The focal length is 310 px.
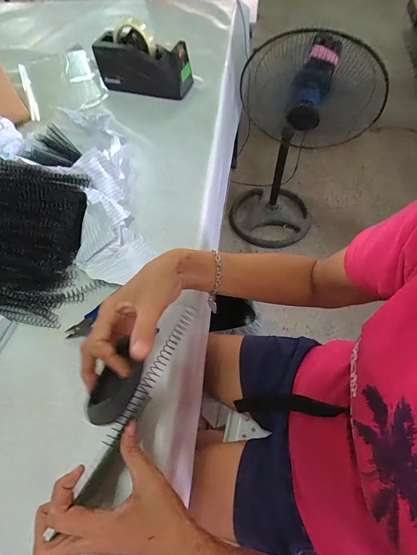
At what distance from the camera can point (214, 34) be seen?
932 mm

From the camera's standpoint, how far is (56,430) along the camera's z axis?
36.2 centimetres

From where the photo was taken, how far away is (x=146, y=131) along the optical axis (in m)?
0.650

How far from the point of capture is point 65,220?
443mm

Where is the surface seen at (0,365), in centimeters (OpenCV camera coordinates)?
(-27.2, 11.5, 39.9)

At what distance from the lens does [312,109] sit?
2.732 ft

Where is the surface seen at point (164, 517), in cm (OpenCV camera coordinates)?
(-3.9, 21.5, 27.3)

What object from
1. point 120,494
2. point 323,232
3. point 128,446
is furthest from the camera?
point 323,232

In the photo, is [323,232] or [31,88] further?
[323,232]

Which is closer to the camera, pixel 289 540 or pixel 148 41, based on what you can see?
pixel 289 540

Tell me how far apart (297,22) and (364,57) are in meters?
1.410

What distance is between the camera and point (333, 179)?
4.736ft

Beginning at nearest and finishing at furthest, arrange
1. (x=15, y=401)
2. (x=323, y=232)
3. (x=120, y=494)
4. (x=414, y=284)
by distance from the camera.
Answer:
(x=414, y=284) < (x=120, y=494) < (x=15, y=401) < (x=323, y=232)

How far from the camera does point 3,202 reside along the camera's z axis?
0.448 m

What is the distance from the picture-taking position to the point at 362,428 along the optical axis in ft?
1.011

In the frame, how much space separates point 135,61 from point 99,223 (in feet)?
1.361

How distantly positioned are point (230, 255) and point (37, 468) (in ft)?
1.070

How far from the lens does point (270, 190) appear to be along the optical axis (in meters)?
1.556

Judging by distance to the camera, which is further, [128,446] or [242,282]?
[242,282]

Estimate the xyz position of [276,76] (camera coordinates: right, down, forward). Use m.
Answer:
(0.177, -0.529, 0.804)

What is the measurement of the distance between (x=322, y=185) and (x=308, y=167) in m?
0.108

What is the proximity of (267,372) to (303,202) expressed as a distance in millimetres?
1084

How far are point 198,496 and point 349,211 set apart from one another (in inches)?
52.08
